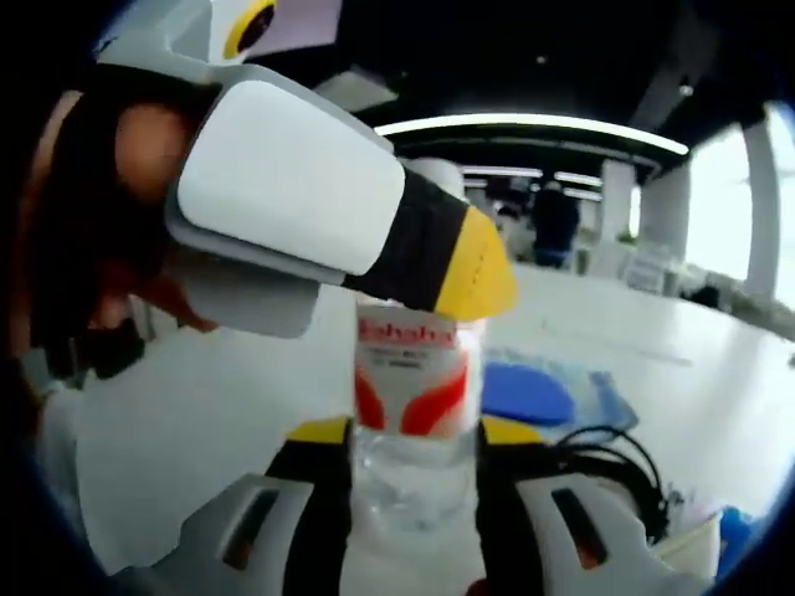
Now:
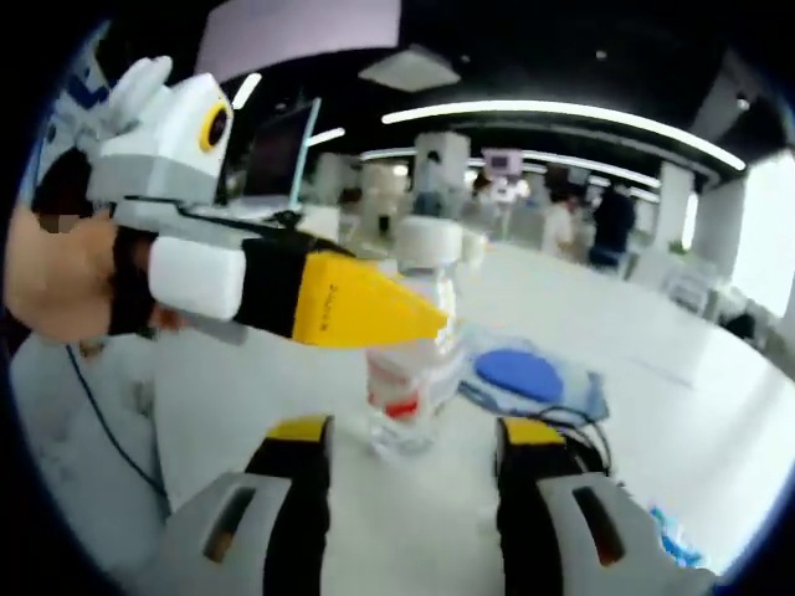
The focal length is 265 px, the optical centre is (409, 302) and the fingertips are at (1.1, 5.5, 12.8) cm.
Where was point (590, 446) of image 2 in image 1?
[625, 462]
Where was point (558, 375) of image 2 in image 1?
[561, 386]
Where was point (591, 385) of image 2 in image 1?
[602, 389]
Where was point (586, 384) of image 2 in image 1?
[595, 389]
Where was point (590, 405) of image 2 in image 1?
[611, 414]
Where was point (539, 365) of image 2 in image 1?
[536, 380]
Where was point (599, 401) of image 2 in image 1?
[621, 407]
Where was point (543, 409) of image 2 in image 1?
[565, 435]
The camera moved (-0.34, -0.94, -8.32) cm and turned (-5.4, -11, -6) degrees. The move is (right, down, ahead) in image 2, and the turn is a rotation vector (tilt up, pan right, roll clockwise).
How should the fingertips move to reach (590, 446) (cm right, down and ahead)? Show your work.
Same point in image 1: (625, 462)
Lens distortion: too large to triangulate
Estimated depth ≈ 17.8 cm
Right of the camera ≈ 17.0 cm
Down from the camera ≈ 13.6 cm
From the fingertips = (right, down, depth) - fingertips = (17.0, 13.6, 17.8) - (1.1, 5.5, 12.8) = (15.9, 8.1, 5.0) cm
Would the fingertips close on that exact spot? no
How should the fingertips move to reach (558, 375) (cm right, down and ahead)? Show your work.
Same point in image 1: (561, 386)
Lens distortion: noticeable, but triangulation still works here
Without the rotation = (561, 386) rotated by (5.4, 11, 6) degrees = (622, 389)
Parallax in x = 622 - 558 = 64 px
Pixels from centre = 622 - 409 = 213 px
Depth = (focal length * move right - pixels from centre * move ahead) / parallax = (265 * (-0.34) - 213 * (-8.32)) / 64 = (-90.1 - (-1772.16)) / 64 = 1682.06 / 64 = 26.3 cm
Right of the camera ≈ 17.2 cm
Down from the camera ≈ 8.4 cm
From the fingertips = (right, down, depth) - fingertips = (17.2, 8.4, 26.3) - (1.1, 5.5, 12.8) = (16.1, 2.9, 13.5) cm
Would the fingertips close on that exact spot? no
